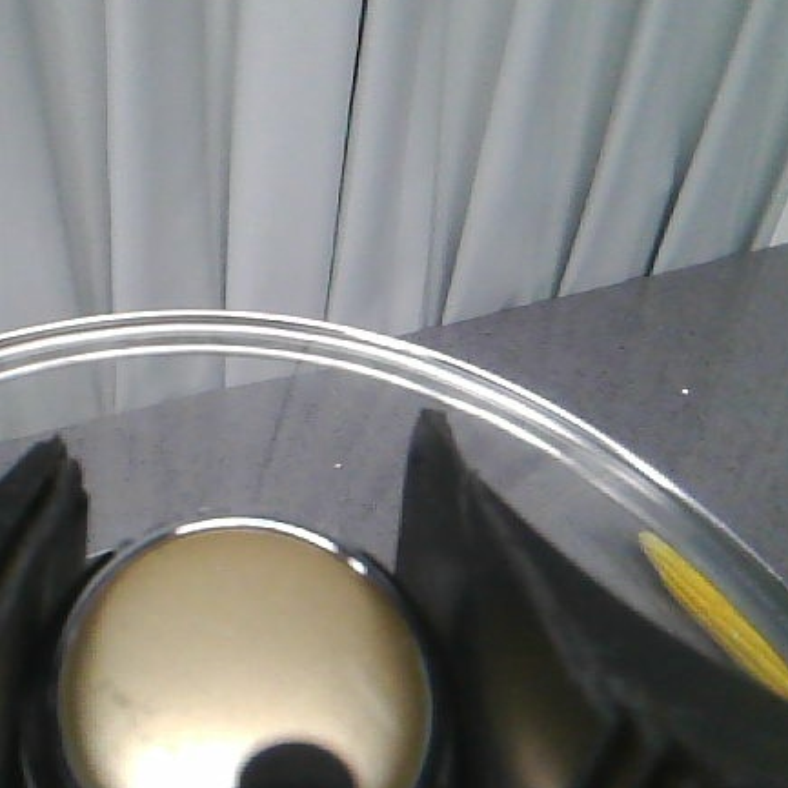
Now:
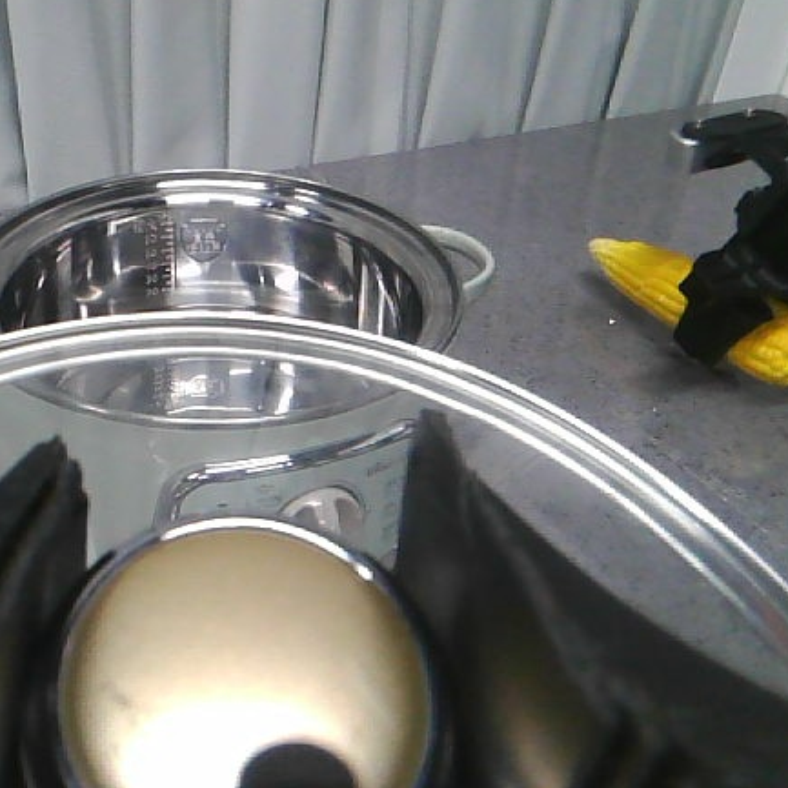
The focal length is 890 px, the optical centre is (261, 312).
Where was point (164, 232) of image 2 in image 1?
hidden
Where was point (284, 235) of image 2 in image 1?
hidden
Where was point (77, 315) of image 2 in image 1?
hidden
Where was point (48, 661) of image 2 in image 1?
on the gripper
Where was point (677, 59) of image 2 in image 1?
[733, 210]
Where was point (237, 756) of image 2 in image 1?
moved
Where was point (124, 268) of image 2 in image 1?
hidden
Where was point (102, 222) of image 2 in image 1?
hidden
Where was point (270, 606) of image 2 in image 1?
moved
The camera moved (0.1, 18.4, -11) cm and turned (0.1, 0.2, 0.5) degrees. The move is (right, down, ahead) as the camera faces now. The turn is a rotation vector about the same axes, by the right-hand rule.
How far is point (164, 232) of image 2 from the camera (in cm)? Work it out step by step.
Match in image 1: hidden, so can't triangulate
Depth by eye ≈ 51.9 cm
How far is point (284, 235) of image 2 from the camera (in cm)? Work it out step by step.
Match in image 1: hidden, so can't triangulate
Depth by eye ≈ 51.8 cm
